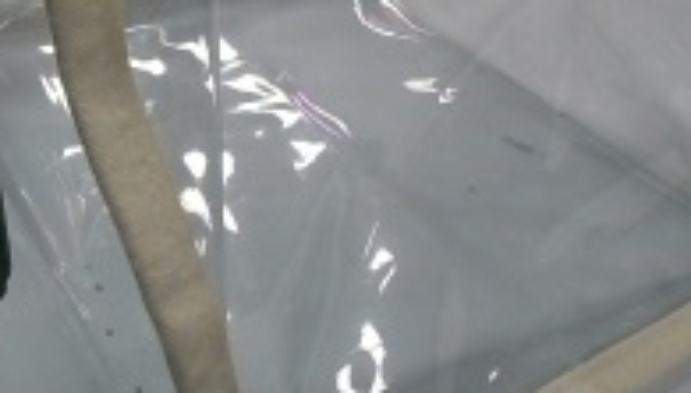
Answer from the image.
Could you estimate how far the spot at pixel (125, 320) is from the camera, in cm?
19.6 centimeters

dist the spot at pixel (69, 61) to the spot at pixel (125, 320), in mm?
104 millimeters

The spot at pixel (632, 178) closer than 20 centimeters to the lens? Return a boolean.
False

